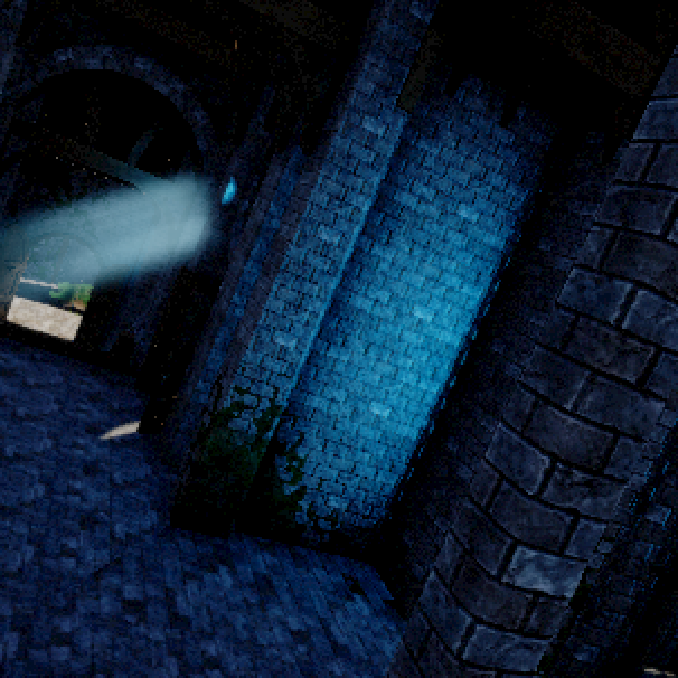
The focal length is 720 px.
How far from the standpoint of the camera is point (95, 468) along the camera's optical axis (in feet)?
34.2

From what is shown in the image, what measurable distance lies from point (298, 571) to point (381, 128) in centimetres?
609

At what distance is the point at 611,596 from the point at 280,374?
494 centimetres

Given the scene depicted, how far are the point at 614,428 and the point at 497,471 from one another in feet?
1.84

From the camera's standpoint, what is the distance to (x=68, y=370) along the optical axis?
13951 millimetres

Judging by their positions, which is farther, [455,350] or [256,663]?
[455,350]

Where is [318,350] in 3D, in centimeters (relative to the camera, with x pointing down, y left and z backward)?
(17, 27, -997)

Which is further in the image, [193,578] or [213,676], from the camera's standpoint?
[193,578]

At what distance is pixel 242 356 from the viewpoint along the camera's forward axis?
9361 mm

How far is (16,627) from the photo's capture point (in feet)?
21.9

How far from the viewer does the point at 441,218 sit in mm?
9996

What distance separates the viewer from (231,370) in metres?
9.57

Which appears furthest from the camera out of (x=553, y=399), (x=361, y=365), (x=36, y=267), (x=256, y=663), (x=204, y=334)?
(x=36, y=267)

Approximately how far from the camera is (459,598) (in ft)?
10.8

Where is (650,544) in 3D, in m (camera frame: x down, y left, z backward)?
(2.49, -3.76, -8.60)

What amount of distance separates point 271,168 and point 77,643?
7.35 meters

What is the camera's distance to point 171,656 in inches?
282

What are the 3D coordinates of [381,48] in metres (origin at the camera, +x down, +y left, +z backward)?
(-3.59, -0.54, -8.84)

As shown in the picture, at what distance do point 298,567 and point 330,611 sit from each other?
100 cm

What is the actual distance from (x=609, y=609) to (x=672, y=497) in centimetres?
156

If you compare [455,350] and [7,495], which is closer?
[7,495]

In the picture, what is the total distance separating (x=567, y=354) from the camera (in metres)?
3.18

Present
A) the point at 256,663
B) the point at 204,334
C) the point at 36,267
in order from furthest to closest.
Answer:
1. the point at 36,267
2. the point at 204,334
3. the point at 256,663
